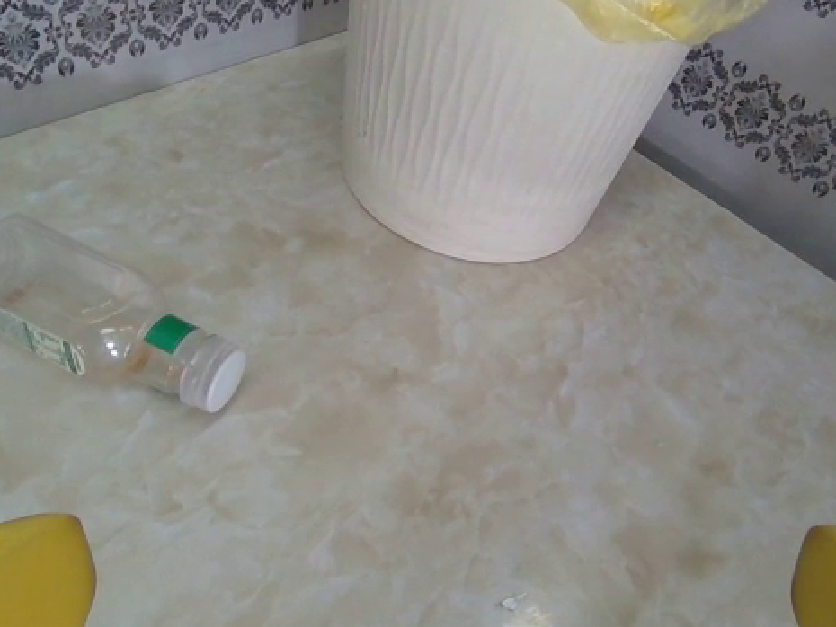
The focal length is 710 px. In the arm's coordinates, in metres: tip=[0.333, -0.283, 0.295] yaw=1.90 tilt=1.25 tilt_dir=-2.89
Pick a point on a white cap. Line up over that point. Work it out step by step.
White cap: at (216, 369)
Going straight down, the gripper lands: below the picture
Offset right in the picture ~ -0.073 m
Offset up in the picture ~ 0.199 m
Picture right, in the arm's axes = (cos(yaw), sin(yaw)) = (cos(1.90), sin(1.90)) = (-0.323, 0.946)
Picture up, in the arm's axes = (-sin(yaw), cos(yaw)) = (-0.946, -0.323)
Move = offset right * picture right + offset up * picture up = -0.073 * (-0.323, 0.946) + 0.199 * (-0.946, -0.323) = (-0.165, -0.133) m
Target = tip + move = (0.333, -0.283) + (-0.165, -0.133) = (0.168, -0.416) m
Length of the move = sqrt((-0.165)**2 + (-0.133)**2) = 0.212 m
Lined up already (within 0.02 m)? 0.212 >= 0.02, so no
